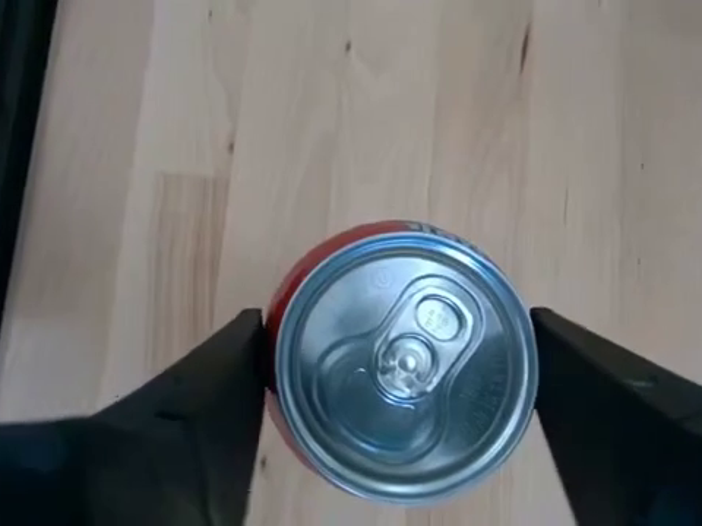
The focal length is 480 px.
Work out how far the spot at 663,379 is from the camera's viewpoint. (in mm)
70 mm.
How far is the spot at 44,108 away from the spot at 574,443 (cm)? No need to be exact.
25 cm.
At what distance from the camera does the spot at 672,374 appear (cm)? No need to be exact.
7 cm.
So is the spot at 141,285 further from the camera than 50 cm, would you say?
No.
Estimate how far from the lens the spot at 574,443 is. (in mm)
82 mm.
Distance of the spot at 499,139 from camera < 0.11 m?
No.
